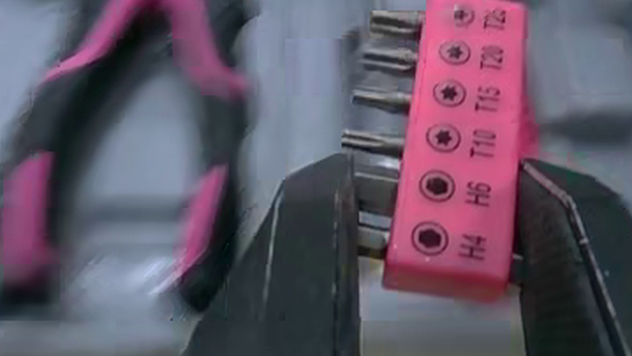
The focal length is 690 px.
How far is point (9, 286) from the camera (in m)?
0.154
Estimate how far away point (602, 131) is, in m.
0.197
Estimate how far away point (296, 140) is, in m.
0.181
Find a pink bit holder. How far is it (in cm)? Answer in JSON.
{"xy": [455, 122], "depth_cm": 9.6}
